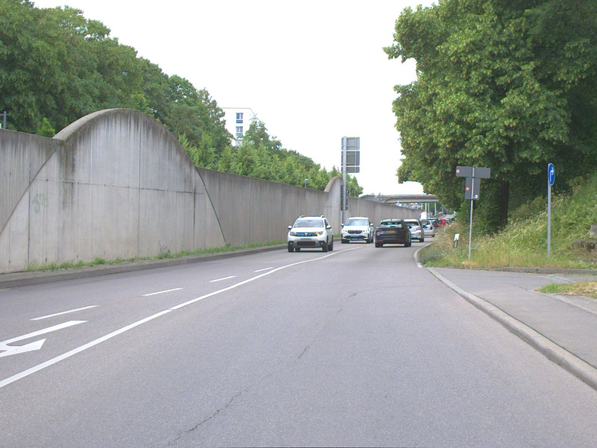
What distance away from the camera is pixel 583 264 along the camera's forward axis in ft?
111

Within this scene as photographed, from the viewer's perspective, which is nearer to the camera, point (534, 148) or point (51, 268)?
point (51, 268)

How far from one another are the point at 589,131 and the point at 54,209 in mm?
20393

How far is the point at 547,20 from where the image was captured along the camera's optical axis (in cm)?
4289

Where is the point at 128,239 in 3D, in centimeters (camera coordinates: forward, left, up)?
(3811, 507, -46)

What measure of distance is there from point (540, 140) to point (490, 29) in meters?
4.66

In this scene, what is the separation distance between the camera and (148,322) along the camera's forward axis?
17623 mm

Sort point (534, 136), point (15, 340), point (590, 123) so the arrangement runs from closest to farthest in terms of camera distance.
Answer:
point (15, 340) → point (534, 136) → point (590, 123)

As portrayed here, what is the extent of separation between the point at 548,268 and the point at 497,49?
11.2m

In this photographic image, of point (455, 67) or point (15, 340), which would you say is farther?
point (455, 67)

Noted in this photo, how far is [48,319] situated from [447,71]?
1129 inches

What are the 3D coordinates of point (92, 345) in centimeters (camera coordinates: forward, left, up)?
(1462, 235, -138)

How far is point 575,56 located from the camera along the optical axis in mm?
42230

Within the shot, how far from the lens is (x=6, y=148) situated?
28.3 meters

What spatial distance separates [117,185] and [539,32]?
15.4 metres

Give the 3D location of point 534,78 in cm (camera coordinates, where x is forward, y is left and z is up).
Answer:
(4235, -782, 480)

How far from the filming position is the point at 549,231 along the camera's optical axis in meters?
38.7

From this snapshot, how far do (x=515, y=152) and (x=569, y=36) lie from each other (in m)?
4.32

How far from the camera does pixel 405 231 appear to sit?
216ft

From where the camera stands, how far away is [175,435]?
8721 millimetres

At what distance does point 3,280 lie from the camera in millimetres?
26319

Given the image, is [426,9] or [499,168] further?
[426,9]

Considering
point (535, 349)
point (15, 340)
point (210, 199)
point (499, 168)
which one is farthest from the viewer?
point (210, 199)
